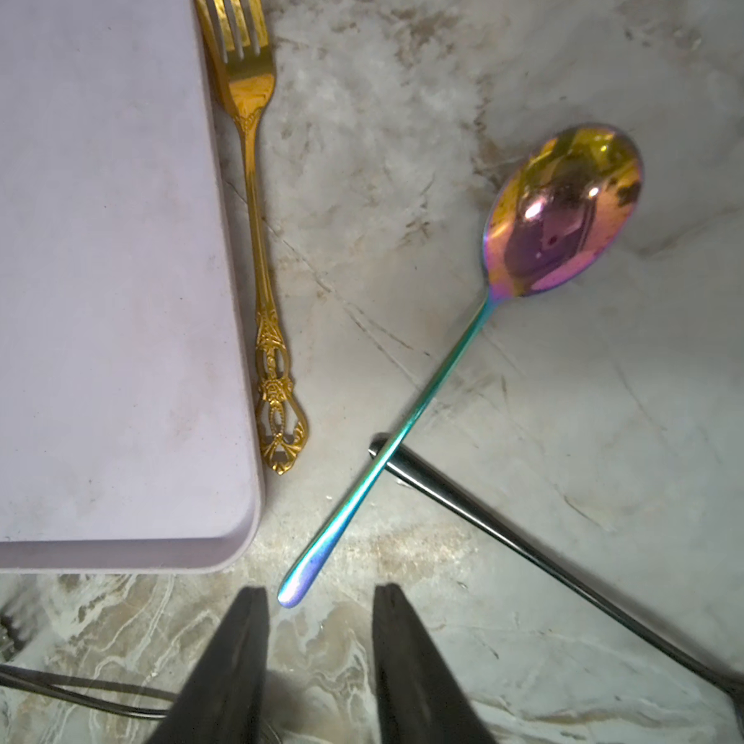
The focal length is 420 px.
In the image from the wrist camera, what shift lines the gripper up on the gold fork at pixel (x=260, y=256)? Left: 2.7 cm, up: 5.0 cm.
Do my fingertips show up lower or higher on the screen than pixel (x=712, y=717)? Higher.
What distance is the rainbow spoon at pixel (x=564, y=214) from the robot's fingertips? 12.5 cm.
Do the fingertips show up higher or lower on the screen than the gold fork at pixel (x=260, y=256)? Lower.
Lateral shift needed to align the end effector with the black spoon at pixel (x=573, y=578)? Right: 9.6 cm.
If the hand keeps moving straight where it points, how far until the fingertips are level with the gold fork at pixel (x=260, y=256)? 11.0 cm.
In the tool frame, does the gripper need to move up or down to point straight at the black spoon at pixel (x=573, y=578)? Down.
